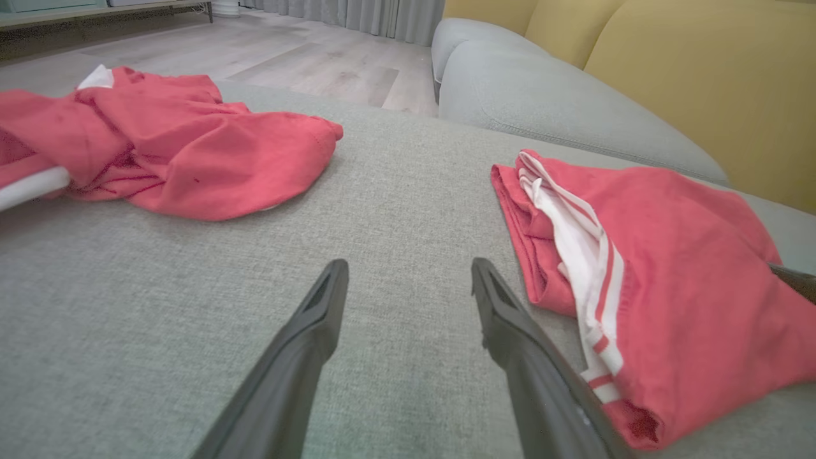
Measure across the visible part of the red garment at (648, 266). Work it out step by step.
Actual size ≈ 17.1 cm
Endpoints: (584, 167), (739, 405)
Apparent size = √((739 - 584)² + (405 - 167)²) = 284 px
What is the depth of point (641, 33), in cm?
105.8
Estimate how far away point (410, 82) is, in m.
1.908
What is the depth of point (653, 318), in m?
0.140
